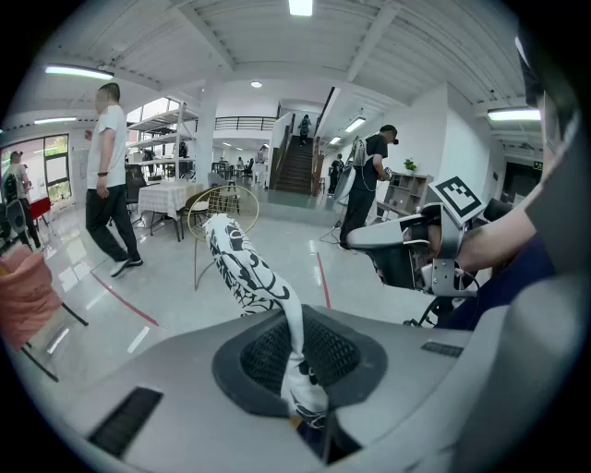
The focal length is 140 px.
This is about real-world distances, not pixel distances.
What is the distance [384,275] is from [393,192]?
8.563 ft

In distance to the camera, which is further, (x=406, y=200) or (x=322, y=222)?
(x=322, y=222)

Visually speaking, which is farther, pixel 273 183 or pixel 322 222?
pixel 273 183

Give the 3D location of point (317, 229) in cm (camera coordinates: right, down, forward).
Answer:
(39.7, -9.4, 231.5)

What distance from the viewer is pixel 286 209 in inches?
97.98

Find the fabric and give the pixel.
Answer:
(242, 269)

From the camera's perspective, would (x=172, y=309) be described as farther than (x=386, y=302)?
No

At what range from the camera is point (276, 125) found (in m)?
3.373

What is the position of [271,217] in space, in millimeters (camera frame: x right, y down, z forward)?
(-400, -327, 2543)

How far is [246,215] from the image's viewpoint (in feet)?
8.194

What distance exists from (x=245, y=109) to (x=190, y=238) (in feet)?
25.497

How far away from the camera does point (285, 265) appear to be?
4.351ft

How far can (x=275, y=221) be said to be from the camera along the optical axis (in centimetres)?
241.0

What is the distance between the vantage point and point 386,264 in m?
0.177

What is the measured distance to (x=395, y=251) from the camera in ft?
0.536

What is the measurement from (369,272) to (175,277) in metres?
1.857

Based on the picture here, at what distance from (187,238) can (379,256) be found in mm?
1910

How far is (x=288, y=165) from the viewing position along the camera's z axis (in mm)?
4791
